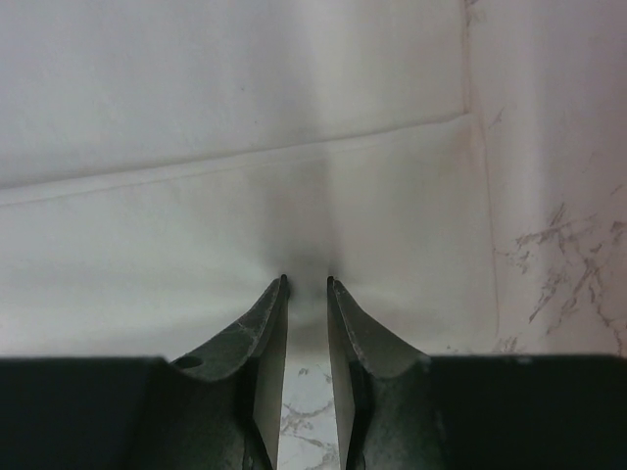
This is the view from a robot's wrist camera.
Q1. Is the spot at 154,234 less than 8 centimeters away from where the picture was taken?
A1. nope

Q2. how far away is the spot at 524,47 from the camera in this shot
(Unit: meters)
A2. 0.140 meters

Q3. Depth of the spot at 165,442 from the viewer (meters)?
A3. 0.042 meters

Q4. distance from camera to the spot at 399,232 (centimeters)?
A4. 15.4 centimeters

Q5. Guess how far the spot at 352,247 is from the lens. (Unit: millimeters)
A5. 153 millimeters

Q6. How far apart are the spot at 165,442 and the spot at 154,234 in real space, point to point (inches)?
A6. 4.5 inches

